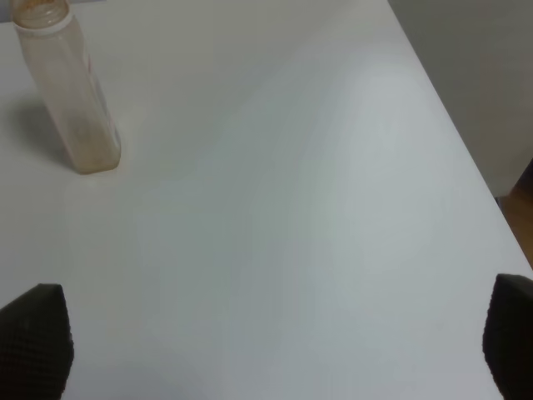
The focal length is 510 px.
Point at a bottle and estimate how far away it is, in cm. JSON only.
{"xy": [54, 50], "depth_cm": 36.6}
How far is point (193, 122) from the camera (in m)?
0.510
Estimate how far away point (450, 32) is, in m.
0.905
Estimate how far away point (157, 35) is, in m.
0.601
